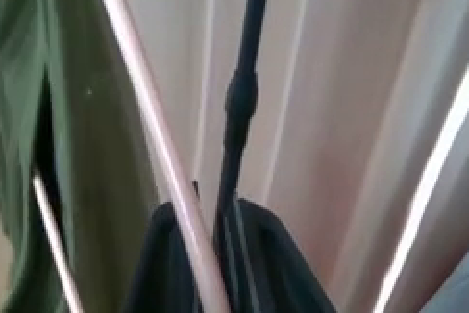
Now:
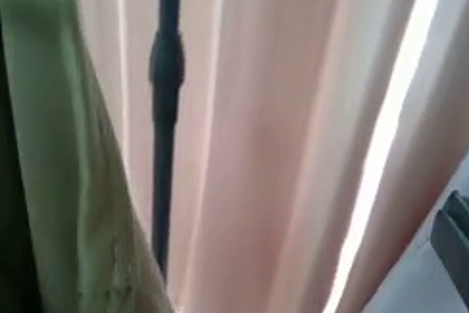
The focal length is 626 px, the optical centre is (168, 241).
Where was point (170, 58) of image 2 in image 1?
[244, 93]
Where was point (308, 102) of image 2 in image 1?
[368, 141]
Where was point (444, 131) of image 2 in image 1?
out of view
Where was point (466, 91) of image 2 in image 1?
out of view
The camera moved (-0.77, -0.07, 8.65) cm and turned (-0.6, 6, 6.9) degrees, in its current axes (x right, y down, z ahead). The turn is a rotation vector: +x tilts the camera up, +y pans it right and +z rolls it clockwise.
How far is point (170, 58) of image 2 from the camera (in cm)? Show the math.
In image 1: (244, 93)
Lens distortion: small
With the camera's turn undone = (244, 93) rotated by (0.6, -6, -6.9) degrees = (160, 83)
Disparity in y = 83 - 58 = 25 px
Pixels from centre = 83 - 241 = -158 px
Depth = (focal length × move down - pixels from centre × move ahead) / disparity = (626 × (-0.07) - (-158) × 8.65) / 25 = (-43.82 - (-1366.7)) / 25 = 1322.88 / 25 = 52.9 cm
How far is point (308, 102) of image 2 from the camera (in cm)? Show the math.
In image 1: (368, 141)
Lens distortion: small
With the camera's turn undone = (368, 141) rotated by (0.6, -6, -6.9) degrees = (285, 118)
Disparity in x = 285 - 308 = -23 px
Pixels from centre = 285 - 168 = 117 px
Depth = (focal length × move right - pixels from centre × move ahead) / disparity = (626 × (-0.77) - 117 × 8.65) / (-23) = (-482.02 - 1012.05) / (-23) = -1494.07 / (-23) = 65.0 cm
